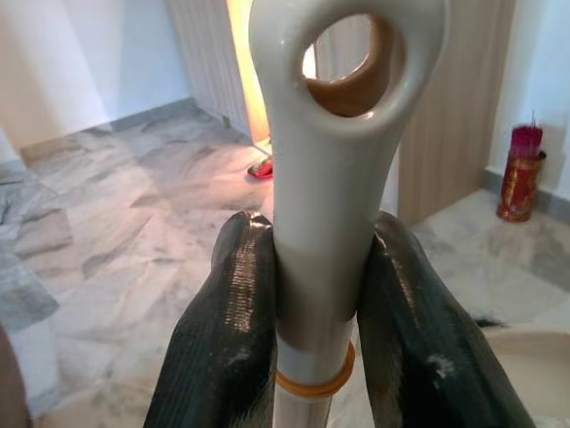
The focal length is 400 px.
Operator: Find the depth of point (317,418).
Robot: 123 millimetres from the camera.
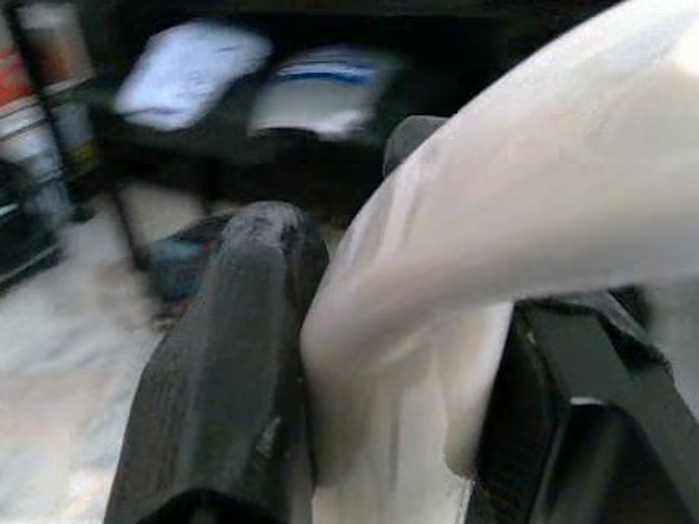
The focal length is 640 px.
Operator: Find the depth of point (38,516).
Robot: 910 millimetres from the camera.
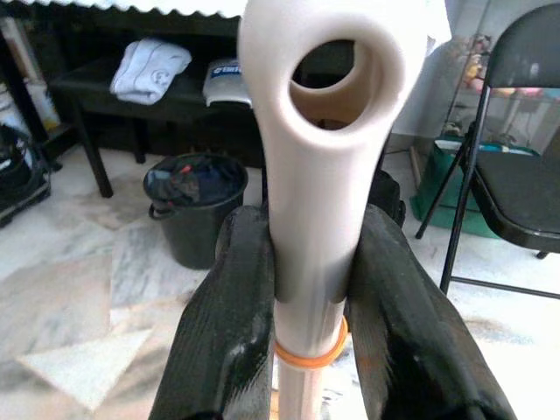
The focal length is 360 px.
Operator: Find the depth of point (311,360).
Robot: 108 millimetres from the camera.
